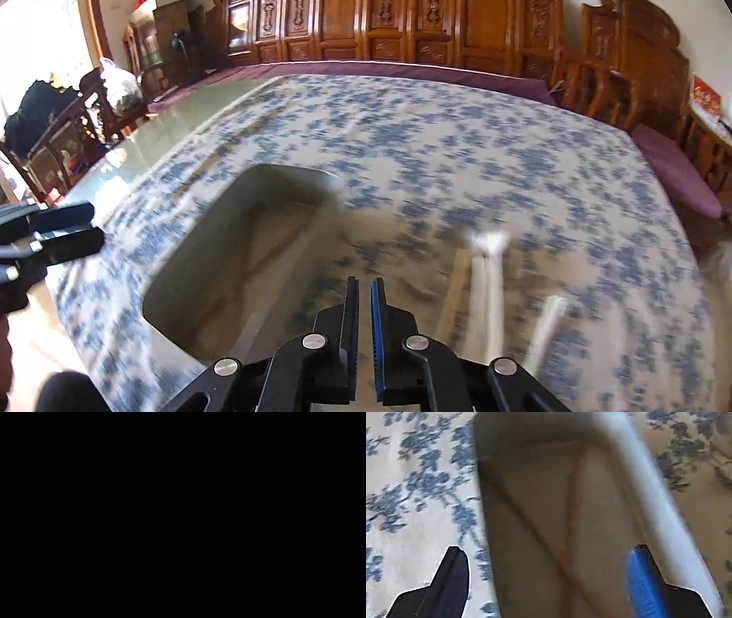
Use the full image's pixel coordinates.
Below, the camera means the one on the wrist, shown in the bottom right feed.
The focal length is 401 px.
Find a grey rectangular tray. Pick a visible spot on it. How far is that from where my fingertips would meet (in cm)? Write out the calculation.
Where the fingertips would meet: at (549, 559), depth ≈ 13.1 cm
Grey rectangular tray: at (654, 493), depth ≈ 26.8 cm
Ahead = object depth - fingertip depth = 26.8 - 13.1 = 13.7 cm
Right of the fingertips ≈ 7.2 cm
Down from the fingertips ≈ -0.8 cm
Straight-line distance = √(ahead² + right² + down²) = √(13.7² + 7.2² + (-0.8)²) = 15.5 cm
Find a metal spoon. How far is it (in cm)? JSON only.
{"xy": [728, 423], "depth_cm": 36.1}
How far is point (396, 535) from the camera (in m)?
0.28
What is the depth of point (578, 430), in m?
0.34
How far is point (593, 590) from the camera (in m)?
0.26
